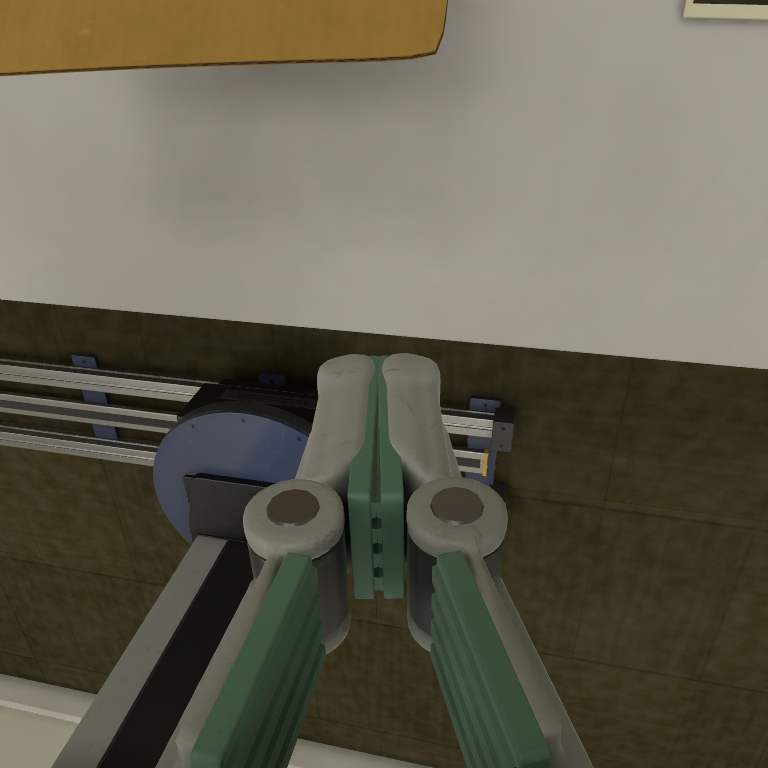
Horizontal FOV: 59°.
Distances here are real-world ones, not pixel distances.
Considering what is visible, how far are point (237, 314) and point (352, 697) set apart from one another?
1.811 m

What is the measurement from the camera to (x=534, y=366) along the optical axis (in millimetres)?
1281

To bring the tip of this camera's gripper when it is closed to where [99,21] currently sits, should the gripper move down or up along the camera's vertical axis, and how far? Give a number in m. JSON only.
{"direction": "up", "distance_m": 0.144}

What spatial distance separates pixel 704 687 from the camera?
64.51 inches

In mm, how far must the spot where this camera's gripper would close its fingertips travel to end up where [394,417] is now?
17

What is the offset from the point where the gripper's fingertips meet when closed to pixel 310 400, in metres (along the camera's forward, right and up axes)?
(1.179, -0.142, -0.021)

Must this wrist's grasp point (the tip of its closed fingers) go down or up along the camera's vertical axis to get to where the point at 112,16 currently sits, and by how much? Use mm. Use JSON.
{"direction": "up", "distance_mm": 146}

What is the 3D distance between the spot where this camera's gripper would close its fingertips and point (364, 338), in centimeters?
120.0

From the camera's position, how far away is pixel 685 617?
153.1cm

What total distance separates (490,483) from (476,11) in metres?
1.184

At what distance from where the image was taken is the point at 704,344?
0.400m

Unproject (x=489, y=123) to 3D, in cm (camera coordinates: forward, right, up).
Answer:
(36.2, 5.6, 13.9)

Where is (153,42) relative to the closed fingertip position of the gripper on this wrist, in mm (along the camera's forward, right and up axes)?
(106, -82, 133)

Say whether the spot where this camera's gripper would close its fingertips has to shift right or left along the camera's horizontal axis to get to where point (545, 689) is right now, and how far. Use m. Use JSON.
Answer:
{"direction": "right", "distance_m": 0.021}

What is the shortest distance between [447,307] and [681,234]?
13.9cm

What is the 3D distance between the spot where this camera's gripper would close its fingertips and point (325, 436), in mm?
21

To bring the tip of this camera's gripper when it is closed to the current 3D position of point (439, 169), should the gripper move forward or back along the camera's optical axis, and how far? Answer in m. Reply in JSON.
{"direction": "forward", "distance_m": 0.245}

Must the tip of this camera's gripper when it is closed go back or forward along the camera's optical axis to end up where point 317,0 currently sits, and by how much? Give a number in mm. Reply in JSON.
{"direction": "forward", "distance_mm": 95}

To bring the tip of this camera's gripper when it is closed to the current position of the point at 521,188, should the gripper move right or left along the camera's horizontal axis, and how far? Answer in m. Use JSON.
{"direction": "right", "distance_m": 0.077}

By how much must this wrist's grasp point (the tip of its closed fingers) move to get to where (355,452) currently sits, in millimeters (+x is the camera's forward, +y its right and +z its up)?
(-23, -4, 0)
